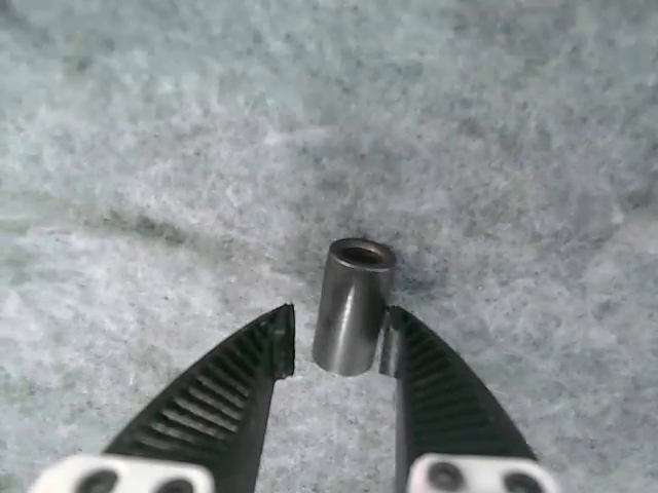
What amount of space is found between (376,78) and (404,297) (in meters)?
0.063

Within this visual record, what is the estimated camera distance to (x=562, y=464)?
16.6 centimetres

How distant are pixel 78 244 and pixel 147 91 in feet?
0.164

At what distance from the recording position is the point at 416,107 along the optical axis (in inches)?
4.49

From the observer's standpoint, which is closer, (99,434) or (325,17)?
(325,17)

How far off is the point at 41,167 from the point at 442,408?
116 millimetres

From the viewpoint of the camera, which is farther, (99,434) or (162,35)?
(99,434)

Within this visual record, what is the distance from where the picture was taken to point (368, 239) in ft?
0.426

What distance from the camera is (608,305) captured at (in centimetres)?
13.6

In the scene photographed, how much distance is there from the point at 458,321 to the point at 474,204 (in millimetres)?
38

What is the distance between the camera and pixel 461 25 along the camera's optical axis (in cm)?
10.6

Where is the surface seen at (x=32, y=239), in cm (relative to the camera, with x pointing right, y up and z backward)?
(-8.4, 0.1, -13.4)

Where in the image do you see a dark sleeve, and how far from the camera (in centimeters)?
[353,302], 11.6 centimeters

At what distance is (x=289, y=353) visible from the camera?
0.384ft

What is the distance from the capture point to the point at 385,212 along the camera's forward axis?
0.415 ft

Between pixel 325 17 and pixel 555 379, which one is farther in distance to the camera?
pixel 555 379

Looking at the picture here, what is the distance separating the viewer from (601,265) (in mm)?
131

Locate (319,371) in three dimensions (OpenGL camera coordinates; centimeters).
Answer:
(-0.2, -4.2, -15.2)
